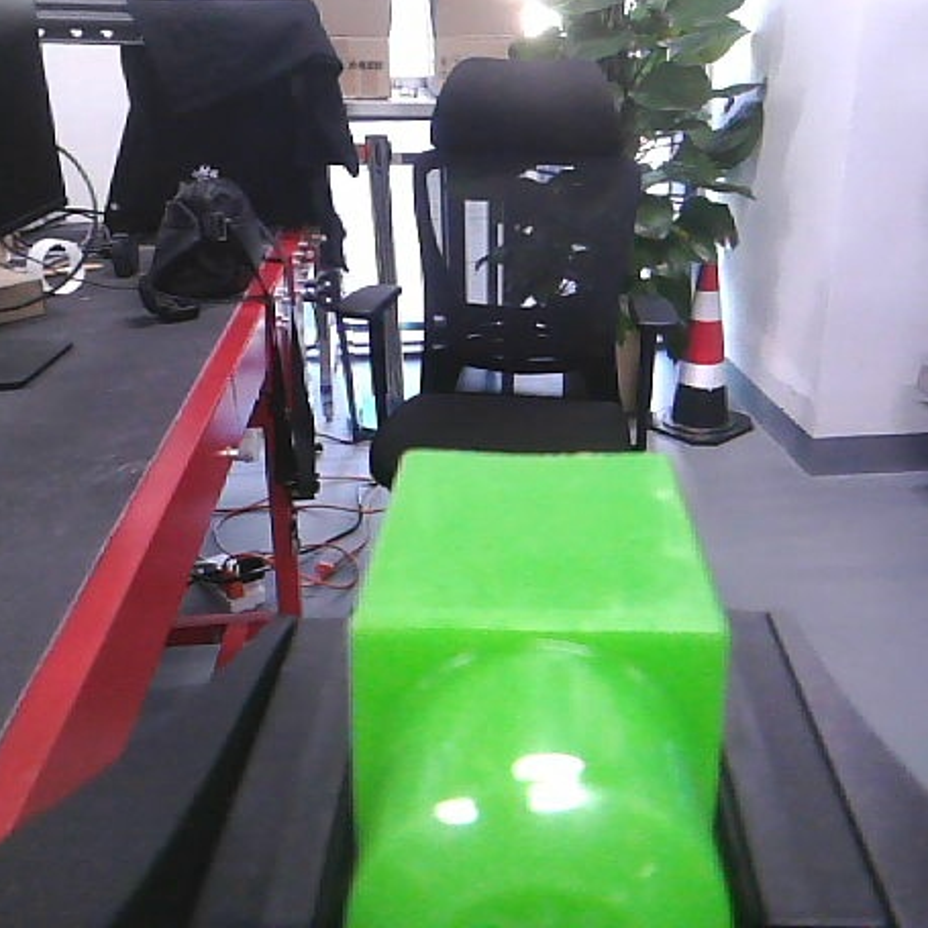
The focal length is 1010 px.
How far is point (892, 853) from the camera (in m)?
0.076
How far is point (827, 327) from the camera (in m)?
2.421
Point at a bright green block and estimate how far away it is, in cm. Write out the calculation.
Position in the image: (539, 647)
Endpoints: (353, 689), (723, 689)
Span in pixels = 723 - 353 = 370 px
Actual span ~ 3.1 cm
Depth = focal length * actual span / span in pixels = 1010 * 3.1 / 370 = 8.5 cm
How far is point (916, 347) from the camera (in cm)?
244.7
